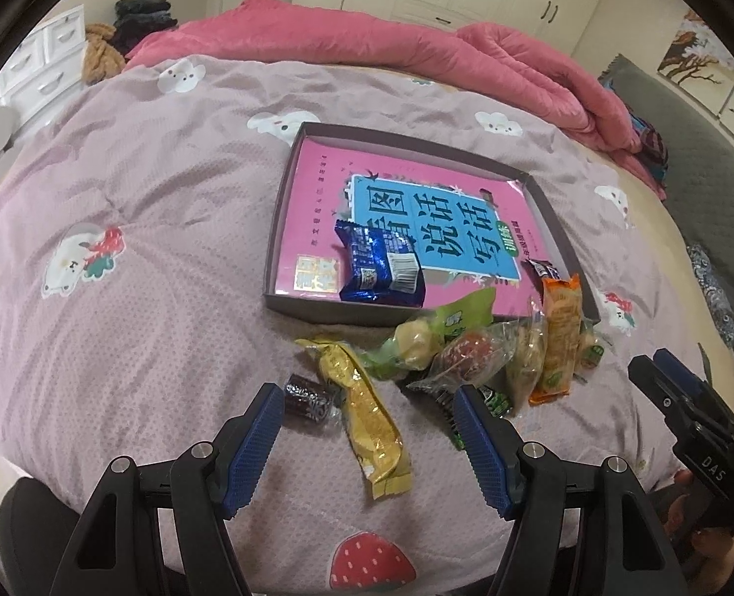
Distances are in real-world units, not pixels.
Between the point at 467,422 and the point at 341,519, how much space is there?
0.115m

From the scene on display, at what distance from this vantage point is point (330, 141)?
1.022 feet

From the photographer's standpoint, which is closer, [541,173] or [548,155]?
[541,173]

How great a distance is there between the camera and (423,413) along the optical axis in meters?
0.192

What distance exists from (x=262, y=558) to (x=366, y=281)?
7.67 inches

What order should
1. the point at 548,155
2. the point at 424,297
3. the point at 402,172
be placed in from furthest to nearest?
the point at 548,155 → the point at 402,172 → the point at 424,297

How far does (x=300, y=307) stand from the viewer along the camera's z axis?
0.187 metres

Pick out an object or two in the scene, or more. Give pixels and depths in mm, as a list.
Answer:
- box (328,312): 193 mm
- blue packet (380,267): 210 mm
- small dark candy (309,398): 163 mm
- long yellow snack (370,416): 164 mm
- purple blanket (130,267): 186 mm

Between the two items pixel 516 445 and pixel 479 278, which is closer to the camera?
pixel 516 445

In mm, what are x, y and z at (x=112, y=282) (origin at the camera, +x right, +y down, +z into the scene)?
(-198, -15, 177)

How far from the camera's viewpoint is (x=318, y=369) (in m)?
0.189

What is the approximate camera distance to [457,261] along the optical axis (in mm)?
266

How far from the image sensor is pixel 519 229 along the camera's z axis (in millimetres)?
319

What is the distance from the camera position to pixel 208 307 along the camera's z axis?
0.179m

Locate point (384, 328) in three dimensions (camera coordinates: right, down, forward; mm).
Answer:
(12, 21, 211)

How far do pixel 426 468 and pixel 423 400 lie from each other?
0.046 m

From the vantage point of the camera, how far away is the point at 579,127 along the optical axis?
27.60 inches

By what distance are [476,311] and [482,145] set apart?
0.331 m
